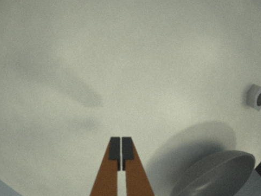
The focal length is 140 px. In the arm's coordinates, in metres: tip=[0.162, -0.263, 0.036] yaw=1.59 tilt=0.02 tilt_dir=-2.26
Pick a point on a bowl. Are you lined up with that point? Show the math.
Bowl: at (210, 184)
Where the gripper would land: (121, 118)
Offset right in the picture ≈ 0.163 m
Offset up in the picture ≈ -0.139 m
Picture right, in the arm's axes = (cos(yaw), sin(yaw)) = (cos(1.59), sin(1.59)) = (-0.019, 1.000)
Picture up, in the arm's axes = (-sin(yaw), cos(yaw)) = (-1.000, -0.019)
Move = offset right * picture right + offset up * picture up = 0.163 * (-0.019, 1.000) + (-0.139) * (-1.000, -0.019) = (0.136, 0.166) m
New position = tip + move = (0.162, -0.263) + (0.136, 0.166) = (0.298, -0.097) m
Length of the move = sqrt(0.136^2 + 0.166^2) = 0.215 m
Lined up (within 0.02 m)? 0.215 >= 0.02, so no
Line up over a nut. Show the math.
Nut: at (253, 96)
Where the gripper would land: (121, 118)
Offset right in the picture ≈ 0.174 m
Offset up in the picture ≈ 0.034 m
Picture right, in the arm's axes = (cos(yaw), sin(yaw)) = (cos(1.59), sin(1.59)) = (-0.019, 1.000)
Picture up, in the arm's axes = (-sin(yaw), cos(yaw)) = (-1.000, -0.019)
Move = offset right * picture right + offset up * picture up = 0.174 * (-0.019, 1.000) + 0.034 * (-1.000, -0.019) = (-0.037, 0.173) m
New position = tip + move = (0.162, -0.263) + (-0.037, 0.173) = (0.125, -0.090) m
Length of the move = sqrt((-0.037)^2 + 0.173^2) = 0.177 m
Already lined up (within 0.02 m)? 0.177 >= 0.02, so no
